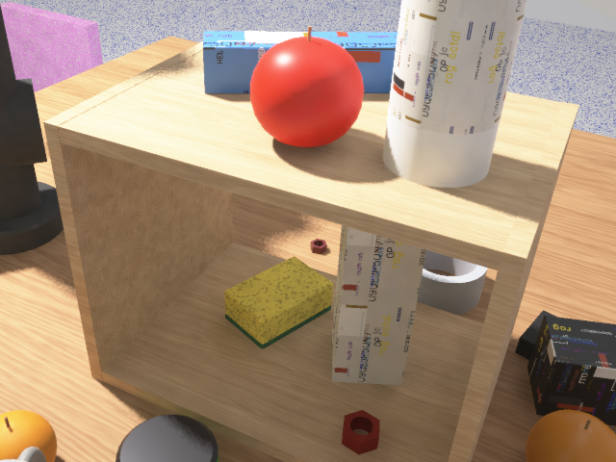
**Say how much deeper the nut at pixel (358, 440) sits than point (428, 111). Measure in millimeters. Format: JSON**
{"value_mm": 153}

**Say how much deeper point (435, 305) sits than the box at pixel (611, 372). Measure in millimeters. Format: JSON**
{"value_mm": 152}

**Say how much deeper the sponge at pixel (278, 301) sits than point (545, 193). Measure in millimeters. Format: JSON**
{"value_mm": 243}

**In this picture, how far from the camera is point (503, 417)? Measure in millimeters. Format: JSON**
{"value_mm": 650}

